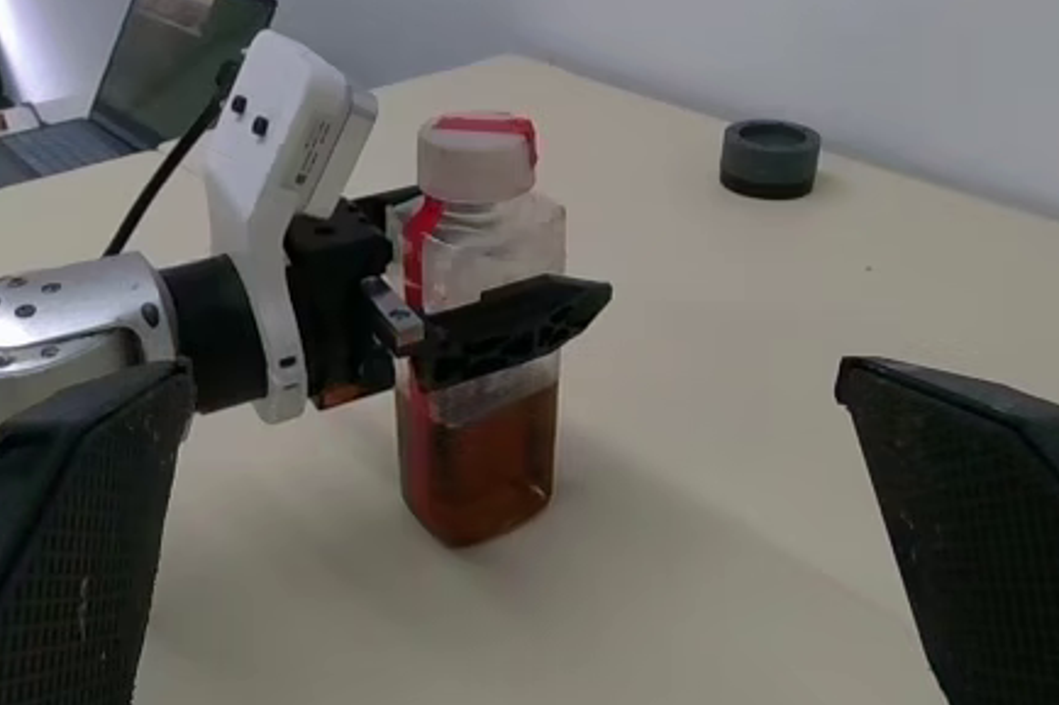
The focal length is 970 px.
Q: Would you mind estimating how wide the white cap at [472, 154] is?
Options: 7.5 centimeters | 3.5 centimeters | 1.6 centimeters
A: 3.5 centimeters
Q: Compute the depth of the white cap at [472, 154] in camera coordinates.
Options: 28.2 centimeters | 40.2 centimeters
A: 28.2 centimeters
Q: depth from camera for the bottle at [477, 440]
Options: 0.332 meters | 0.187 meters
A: 0.332 meters
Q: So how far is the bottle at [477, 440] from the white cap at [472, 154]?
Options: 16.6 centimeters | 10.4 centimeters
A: 10.4 centimeters
